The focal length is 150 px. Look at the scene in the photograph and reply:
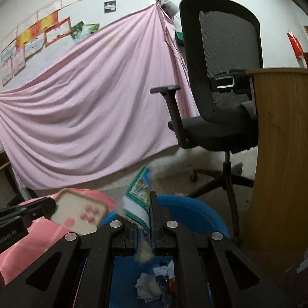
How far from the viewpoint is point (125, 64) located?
866 millimetres

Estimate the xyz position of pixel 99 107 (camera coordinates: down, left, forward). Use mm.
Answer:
(-336, 379, 940)

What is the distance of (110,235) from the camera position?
65 millimetres

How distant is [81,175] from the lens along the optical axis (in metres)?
1.07

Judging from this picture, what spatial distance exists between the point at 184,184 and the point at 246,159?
622 millimetres

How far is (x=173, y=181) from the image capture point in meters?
1.12

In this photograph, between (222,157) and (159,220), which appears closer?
(159,220)

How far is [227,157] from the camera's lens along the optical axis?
0.70 m

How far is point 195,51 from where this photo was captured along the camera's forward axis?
353mm

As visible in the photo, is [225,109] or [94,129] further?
[94,129]

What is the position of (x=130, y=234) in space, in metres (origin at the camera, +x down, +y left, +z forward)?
(0.044, 0.012, 0.071)

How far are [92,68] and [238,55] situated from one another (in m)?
0.89

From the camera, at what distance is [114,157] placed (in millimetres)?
1071

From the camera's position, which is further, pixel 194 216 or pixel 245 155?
pixel 245 155

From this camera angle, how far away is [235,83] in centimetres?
38.9

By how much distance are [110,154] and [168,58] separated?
0.83 meters

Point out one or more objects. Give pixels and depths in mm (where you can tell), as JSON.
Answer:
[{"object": "green snack wrapper", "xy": [139, 192], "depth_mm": 100}, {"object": "beige phone case", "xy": [78, 213]}, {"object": "basin", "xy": [191, 213], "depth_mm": 270}]

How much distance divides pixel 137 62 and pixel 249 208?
1.08 meters
